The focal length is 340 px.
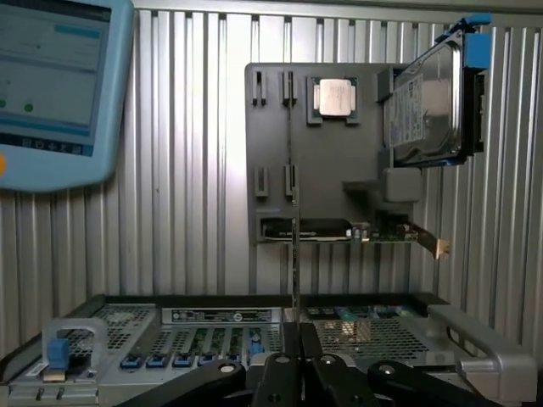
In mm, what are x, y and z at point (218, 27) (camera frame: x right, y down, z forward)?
(-63, -217, 400)

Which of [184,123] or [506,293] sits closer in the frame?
[184,123]

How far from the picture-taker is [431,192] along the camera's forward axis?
1.407 ft

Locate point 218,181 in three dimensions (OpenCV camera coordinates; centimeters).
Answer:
(-6.4, -3.1, 40.9)

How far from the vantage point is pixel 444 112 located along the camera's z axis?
283 millimetres

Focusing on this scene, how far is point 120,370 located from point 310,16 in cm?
42.6

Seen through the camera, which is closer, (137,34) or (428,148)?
(428,148)

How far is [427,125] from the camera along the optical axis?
308 millimetres

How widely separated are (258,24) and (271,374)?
0.411 meters

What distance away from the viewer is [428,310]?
1.230 feet

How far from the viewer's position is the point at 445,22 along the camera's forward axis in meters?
0.416

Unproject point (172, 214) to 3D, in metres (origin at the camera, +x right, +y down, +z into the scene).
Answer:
(-0.120, 0.008, 0.407)

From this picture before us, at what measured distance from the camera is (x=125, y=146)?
399 millimetres

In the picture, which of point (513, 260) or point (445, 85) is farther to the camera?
point (513, 260)

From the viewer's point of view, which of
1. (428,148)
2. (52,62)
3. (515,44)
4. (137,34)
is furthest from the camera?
(515,44)

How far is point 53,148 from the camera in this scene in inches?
14.16

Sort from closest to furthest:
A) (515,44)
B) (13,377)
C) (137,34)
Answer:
(13,377) < (137,34) < (515,44)

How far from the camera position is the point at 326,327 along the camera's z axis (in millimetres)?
354

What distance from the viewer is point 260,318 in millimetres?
405

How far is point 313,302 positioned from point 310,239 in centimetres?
11.2

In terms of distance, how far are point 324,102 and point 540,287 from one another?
0.385 metres

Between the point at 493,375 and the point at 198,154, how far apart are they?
1.186 ft

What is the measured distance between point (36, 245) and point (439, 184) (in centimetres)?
50.6
